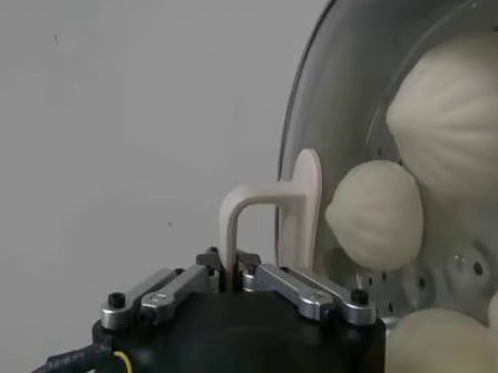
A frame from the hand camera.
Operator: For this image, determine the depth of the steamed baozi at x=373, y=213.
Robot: Around 23.7 centimetres
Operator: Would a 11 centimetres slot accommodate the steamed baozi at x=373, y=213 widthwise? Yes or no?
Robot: Yes
